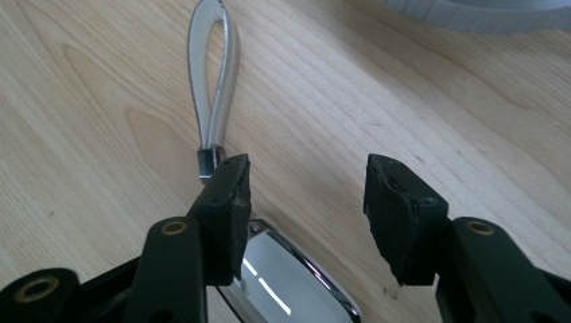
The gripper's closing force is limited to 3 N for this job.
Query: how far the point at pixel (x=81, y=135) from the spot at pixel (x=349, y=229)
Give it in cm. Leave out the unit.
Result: 15.1
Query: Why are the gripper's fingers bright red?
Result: They aren't red; the gripper's fingers are black.
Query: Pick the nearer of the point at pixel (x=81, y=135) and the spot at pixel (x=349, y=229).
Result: spot at pixel (x=349, y=229)
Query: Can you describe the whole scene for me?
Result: The view looks down at a pale wood-grain surface, with two black gripper fingers reaching in from the bottom. A shiny, silver object with a grey strap loop lies partly behind the left finger. Part of a grey, curved object with a ridged edge shows at the top right.
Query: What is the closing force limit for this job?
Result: The closing force limit is 3 N.
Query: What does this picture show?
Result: A black two-fingered gripper is over a light wood-grain surface, near a shiny silver object with a grey strap loop.
